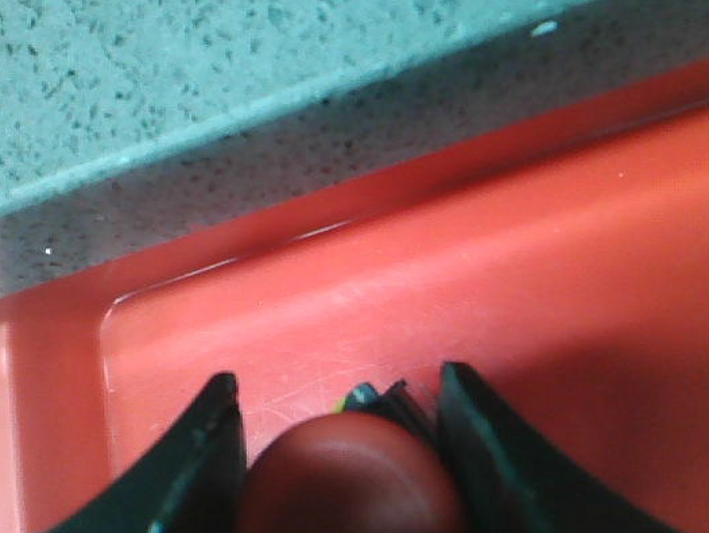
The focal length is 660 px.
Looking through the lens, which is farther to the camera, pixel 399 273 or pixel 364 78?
pixel 399 273

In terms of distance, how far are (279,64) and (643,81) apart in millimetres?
83

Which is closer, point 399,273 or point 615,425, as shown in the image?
point 615,425

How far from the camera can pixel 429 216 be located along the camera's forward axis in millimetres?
196

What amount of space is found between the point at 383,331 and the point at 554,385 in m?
0.049

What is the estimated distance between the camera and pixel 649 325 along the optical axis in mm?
176

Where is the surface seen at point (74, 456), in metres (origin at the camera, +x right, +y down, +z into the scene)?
(-0.083, 0.056, 0.199)

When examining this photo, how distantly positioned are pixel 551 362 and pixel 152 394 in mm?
120

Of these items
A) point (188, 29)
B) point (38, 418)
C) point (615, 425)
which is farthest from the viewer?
point (38, 418)

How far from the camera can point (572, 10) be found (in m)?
0.110

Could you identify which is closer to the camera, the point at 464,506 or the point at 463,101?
the point at 464,506

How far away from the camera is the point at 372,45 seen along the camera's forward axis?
0.114m

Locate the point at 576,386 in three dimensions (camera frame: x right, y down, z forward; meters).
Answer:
(0.058, 0.031, 0.177)

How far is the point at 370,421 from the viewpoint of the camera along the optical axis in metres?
0.103

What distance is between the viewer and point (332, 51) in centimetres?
11.5

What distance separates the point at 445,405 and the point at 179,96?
73 mm

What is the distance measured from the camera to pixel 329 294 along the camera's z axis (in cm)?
19.9

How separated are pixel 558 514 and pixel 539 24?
0.079 meters

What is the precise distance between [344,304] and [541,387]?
2.35 inches

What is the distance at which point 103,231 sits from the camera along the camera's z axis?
0.479 ft

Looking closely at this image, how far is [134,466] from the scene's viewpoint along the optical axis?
86 millimetres

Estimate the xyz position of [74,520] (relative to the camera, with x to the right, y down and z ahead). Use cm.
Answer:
(-3.1, 2.8, 7.4)

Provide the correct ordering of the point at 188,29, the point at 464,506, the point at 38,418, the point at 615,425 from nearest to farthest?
the point at 464,506, the point at 188,29, the point at 615,425, the point at 38,418
